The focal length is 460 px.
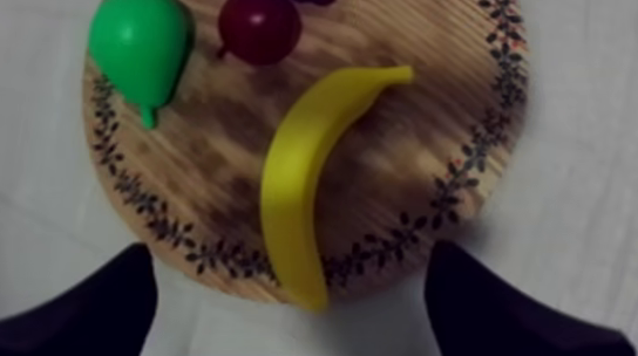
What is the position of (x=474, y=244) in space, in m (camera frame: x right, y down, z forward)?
(0.094, 0.040, 0.262)

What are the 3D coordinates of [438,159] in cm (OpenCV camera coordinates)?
(6.9, -1.0, 25.7)

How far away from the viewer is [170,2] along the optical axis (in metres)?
0.259

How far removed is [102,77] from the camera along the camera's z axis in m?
0.298

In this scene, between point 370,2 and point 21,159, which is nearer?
point 370,2

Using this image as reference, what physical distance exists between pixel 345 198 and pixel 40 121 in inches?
10.07

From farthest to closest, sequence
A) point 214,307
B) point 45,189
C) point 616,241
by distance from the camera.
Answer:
point 45,189 → point 214,307 → point 616,241

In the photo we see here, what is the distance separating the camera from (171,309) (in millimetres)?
300

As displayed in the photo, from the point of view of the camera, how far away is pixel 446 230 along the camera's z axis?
0.254 meters

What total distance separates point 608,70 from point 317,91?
18.9 centimetres

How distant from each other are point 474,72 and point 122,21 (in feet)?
0.691

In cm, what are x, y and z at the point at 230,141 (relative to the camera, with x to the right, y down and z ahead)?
(-5.7, -2.4, 28.8)

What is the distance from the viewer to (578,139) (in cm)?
25.0

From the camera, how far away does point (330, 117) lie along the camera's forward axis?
244mm

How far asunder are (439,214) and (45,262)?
305mm

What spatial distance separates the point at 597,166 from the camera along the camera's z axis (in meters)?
0.248

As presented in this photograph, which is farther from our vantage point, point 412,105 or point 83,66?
point 83,66

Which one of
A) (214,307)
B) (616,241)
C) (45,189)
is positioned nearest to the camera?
(616,241)

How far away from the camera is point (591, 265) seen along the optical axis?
0.816 feet

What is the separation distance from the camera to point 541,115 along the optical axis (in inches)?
10.00

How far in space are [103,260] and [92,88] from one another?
12.9cm

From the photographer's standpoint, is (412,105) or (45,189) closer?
(412,105)

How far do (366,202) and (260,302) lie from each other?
9.5 centimetres
